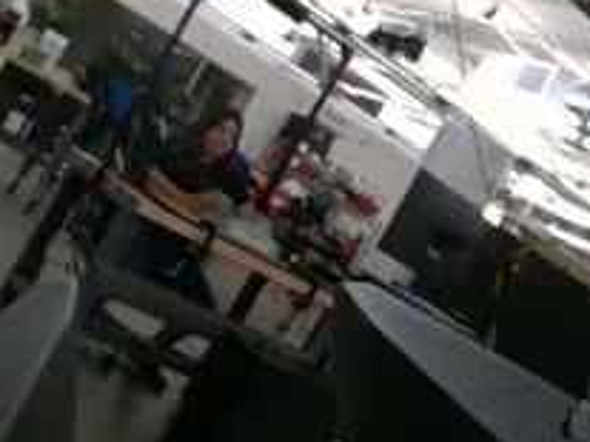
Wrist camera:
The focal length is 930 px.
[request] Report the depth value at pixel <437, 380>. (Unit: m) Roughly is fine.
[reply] Approx. 0.08 m
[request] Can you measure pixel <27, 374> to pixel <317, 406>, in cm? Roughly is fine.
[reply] Approx. 285 cm
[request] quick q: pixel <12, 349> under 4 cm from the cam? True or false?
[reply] False
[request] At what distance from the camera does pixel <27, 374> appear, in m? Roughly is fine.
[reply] Approx. 0.08 m
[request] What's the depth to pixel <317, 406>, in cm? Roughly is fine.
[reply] Approx. 288 cm
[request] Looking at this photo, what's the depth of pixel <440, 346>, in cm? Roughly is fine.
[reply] Approx. 9 cm
